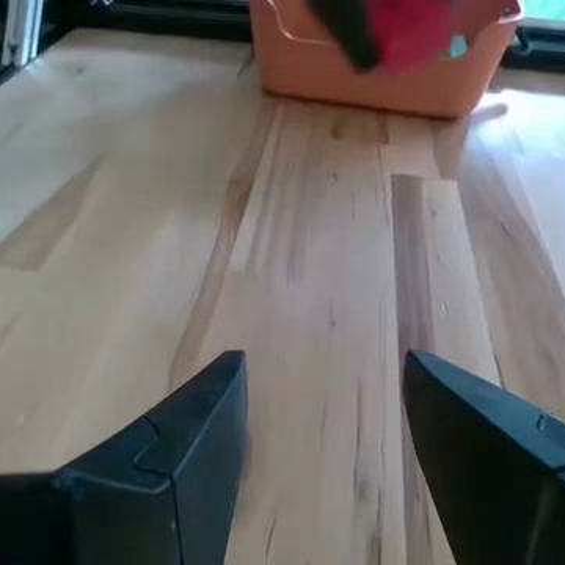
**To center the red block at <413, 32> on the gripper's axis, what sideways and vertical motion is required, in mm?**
It's 38 mm right and 77 mm up.

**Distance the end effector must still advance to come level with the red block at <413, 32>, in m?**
Around 0.119 m forward.

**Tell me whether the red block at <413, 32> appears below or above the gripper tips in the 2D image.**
The red block at <413, 32> appears above the gripper tips in the 2D image.

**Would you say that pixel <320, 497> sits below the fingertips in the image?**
Yes.

